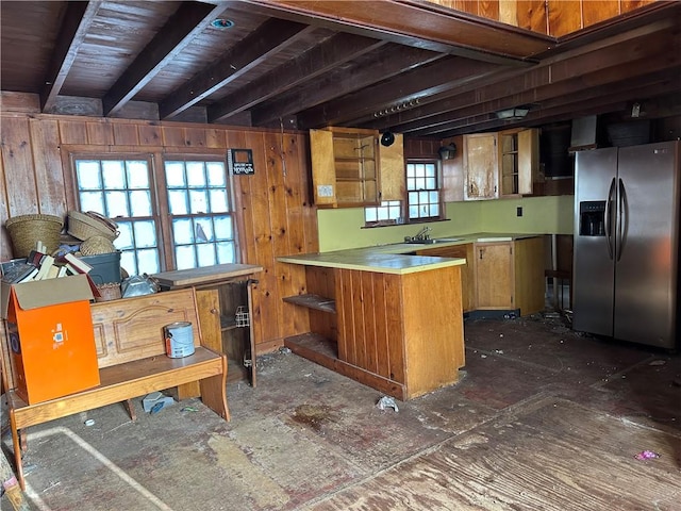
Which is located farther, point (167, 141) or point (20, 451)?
point (167, 141)

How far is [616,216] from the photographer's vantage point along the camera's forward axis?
12.8ft

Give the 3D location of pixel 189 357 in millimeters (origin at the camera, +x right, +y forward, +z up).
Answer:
(-955, 2957, -644)

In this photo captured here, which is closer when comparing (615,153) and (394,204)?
(615,153)

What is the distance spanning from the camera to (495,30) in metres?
2.02

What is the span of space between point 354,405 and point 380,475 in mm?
864

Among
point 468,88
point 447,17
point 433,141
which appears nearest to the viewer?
point 447,17

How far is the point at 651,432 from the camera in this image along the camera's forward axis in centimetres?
255

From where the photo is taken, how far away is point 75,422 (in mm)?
3084

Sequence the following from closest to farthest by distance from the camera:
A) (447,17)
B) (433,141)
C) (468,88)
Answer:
(447,17) < (468,88) < (433,141)

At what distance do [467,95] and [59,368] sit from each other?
325 cm

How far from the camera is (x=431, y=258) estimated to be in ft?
11.3

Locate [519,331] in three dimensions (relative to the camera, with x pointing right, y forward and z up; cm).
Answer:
(177, 460, -75)

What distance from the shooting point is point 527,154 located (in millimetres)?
4965

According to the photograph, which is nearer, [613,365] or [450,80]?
[450,80]

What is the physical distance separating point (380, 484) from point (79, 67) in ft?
9.43

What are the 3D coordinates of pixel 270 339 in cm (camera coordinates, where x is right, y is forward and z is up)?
(-66, 442, -79)

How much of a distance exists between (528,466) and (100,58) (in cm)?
316

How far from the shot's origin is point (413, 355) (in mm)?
3150

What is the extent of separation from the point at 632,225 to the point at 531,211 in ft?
5.63

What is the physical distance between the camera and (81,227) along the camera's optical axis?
123 inches

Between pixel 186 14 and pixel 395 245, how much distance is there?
10.9 ft

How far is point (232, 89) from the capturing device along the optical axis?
3.47 m
